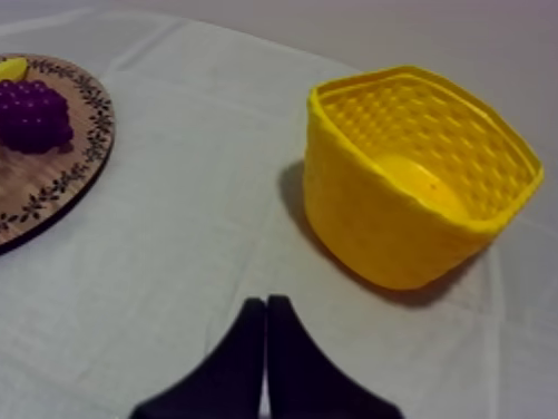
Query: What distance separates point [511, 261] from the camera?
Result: 40.4 cm
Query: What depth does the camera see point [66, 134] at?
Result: 34.2 cm
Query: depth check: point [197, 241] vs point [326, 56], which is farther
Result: point [326, 56]
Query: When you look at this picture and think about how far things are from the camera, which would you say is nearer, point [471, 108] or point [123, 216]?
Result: point [123, 216]
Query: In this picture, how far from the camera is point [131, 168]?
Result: 36.0 cm
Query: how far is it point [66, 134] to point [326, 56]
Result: 39.2 cm
